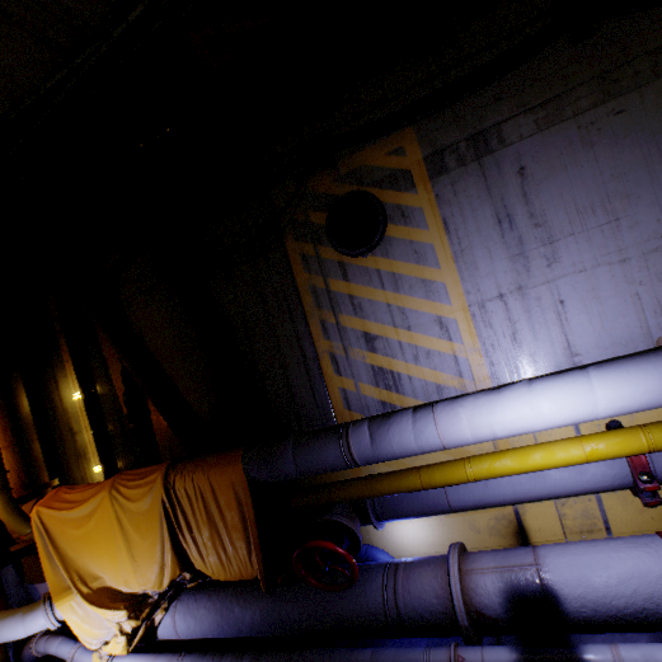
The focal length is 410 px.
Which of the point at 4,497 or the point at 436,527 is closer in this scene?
the point at 436,527

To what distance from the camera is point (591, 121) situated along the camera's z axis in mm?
4364

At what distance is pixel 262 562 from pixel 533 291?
14.4ft

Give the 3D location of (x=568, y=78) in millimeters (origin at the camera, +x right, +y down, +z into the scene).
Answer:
(2540, -2674, 4448)

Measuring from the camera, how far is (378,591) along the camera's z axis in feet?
13.4

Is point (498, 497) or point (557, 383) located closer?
point (557, 383)

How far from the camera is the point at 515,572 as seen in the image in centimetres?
363

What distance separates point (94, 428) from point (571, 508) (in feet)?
23.8

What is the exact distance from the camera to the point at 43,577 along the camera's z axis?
6172 millimetres

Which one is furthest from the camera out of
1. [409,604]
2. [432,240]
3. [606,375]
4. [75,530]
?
[75,530]

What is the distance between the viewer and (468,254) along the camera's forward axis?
4853 millimetres

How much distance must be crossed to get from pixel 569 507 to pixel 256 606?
3.83 metres

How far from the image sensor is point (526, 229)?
4608 millimetres

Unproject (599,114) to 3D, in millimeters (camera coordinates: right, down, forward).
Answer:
(2818, -2246, 4339)

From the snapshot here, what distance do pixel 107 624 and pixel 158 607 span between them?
0.74 metres

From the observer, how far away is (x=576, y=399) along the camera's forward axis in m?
3.36

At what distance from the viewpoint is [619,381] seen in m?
3.25

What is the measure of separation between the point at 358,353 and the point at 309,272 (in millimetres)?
1315

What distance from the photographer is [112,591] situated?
5.33 m

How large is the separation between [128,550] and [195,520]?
117 cm

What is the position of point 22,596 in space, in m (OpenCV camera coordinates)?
(-5.16, 4.46, 6.68)

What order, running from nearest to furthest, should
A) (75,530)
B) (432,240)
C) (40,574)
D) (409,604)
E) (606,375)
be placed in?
1. (606,375)
2. (409,604)
3. (432,240)
4. (75,530)
5. (40,574)

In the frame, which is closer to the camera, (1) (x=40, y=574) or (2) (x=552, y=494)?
(2) (x=552, y=494)
